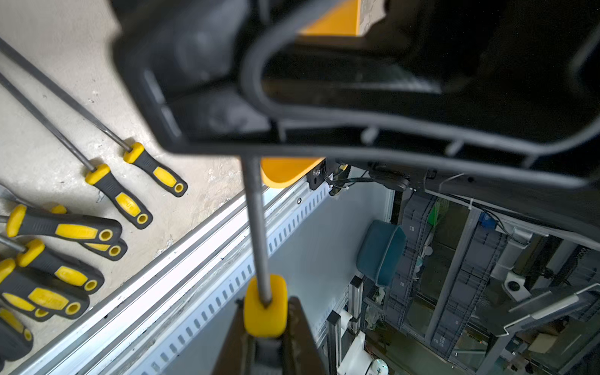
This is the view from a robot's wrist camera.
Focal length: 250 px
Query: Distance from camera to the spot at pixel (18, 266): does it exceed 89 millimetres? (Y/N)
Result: Y
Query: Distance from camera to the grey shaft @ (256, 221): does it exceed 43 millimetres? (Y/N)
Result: Y
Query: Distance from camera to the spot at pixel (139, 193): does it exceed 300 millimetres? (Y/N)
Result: N
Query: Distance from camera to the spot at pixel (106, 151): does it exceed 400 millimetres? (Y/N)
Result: N
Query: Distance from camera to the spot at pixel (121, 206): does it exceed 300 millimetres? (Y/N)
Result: N
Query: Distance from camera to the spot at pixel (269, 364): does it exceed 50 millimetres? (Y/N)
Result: Y
